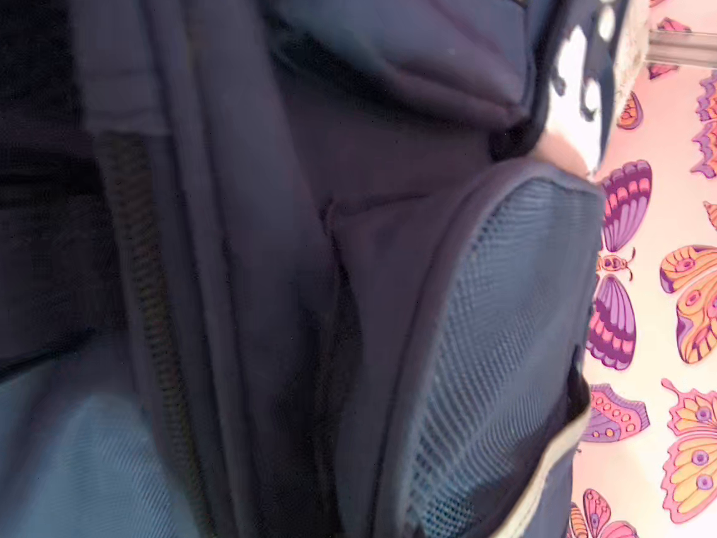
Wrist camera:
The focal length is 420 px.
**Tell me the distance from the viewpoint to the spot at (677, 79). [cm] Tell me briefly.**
Depth: 68.2 centimeters.

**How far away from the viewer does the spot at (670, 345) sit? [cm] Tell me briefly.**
Depth: 64.2 centimeters.

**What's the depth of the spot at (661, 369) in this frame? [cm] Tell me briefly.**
It's 64.5 centimeters away.

